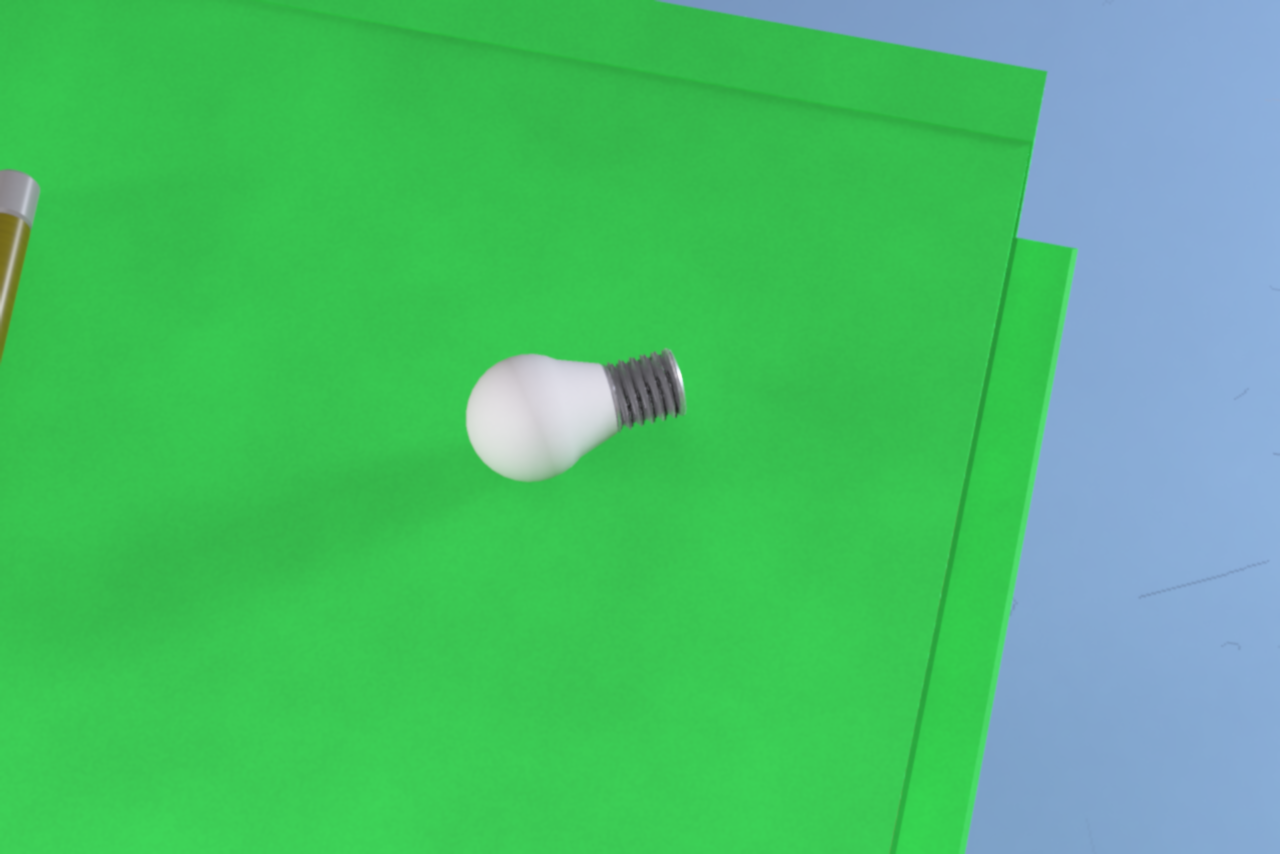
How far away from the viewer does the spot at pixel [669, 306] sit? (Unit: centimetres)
The spot at pixel [669, 306] has a depth from the camera of 55.4cm.
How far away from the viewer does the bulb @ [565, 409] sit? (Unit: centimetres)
The bulb @ [565, 409] has a depth from the camera of 52.3cm.
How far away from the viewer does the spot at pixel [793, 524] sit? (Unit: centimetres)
The spot at pixel [793, 524] has a depth from the camera of 53.3cm.
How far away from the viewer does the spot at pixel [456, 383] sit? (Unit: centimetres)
The spot at pixel [456, 383] has a depth from the camera of 54.7cm.
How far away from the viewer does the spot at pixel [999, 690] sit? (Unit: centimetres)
The spot at pixel [999, 690] has a depth from the camera of 97.8cm.
